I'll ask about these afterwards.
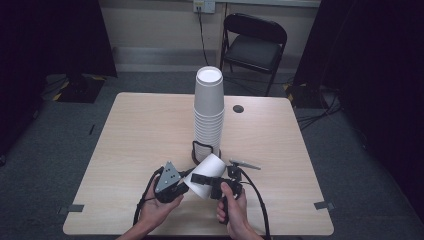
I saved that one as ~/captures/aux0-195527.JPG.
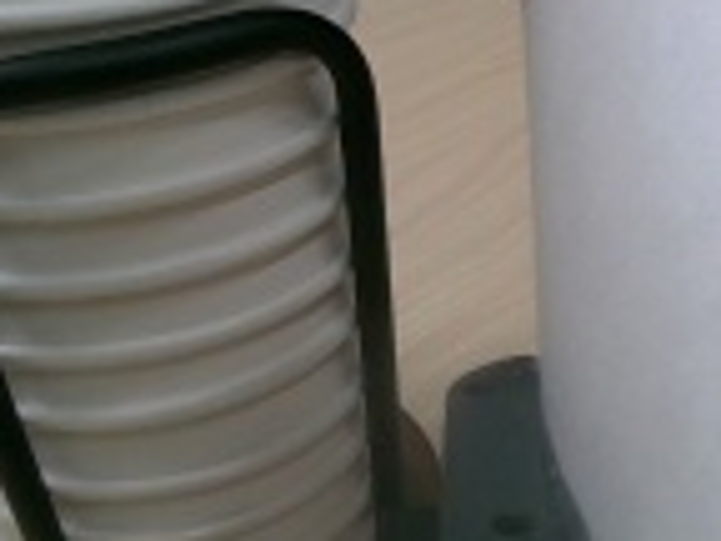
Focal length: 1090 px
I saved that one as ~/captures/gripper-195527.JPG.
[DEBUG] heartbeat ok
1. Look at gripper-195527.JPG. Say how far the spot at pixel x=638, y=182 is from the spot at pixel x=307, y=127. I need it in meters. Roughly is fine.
That's roughly 0.09 m.
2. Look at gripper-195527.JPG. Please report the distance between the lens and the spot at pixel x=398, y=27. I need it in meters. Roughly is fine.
Close to 0.57 m.
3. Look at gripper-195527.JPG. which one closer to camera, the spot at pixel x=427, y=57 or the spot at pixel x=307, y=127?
The spot at pixel x=307, y=127, by the look of it.
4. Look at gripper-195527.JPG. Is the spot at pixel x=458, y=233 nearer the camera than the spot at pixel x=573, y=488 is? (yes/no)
no
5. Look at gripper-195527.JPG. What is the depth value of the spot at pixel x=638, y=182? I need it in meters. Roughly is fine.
0.09 m.
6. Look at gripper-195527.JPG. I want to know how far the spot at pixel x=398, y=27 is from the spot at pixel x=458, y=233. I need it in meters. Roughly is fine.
Estimated: 0.22 m.
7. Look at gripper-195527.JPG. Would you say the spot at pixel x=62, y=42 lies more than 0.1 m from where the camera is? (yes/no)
yes
